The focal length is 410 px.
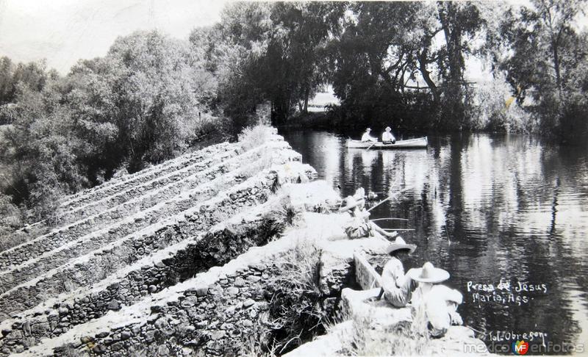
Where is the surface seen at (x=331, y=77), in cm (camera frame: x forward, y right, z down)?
(732, 66, -180)

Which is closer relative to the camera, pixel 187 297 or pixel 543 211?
pixel 187 297

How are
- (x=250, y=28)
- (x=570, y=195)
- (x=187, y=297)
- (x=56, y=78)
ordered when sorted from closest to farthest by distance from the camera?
(x=187, y=297) < (x=570, y=195) < (x=56, y=78) < (x=250, y=28)

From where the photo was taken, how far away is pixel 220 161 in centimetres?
1219

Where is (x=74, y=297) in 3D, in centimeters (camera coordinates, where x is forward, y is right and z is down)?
(530, -283, 153)

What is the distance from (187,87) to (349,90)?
23.5 feet

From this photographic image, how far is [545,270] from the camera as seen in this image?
204 inches

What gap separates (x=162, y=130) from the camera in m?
12.4

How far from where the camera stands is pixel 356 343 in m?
3.60

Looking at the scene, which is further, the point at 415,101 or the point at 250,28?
the point at 250,28

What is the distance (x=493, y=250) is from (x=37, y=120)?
25.2 ft

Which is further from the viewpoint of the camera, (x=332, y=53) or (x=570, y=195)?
(x=332, y=53)

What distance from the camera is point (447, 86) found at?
641 cm

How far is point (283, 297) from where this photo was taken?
491 cm

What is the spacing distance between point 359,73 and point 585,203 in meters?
3.74

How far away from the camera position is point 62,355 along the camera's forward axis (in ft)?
13.5

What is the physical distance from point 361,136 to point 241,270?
3.34m

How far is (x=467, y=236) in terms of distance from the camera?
6012 millimetres

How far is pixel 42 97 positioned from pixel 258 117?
495cm

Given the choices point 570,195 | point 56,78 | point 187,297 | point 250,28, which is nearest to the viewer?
point 187,297

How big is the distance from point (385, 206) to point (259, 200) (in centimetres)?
240

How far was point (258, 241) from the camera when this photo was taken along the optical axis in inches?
257

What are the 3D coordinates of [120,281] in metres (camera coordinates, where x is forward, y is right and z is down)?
(5.56, -2.34, 1.40)
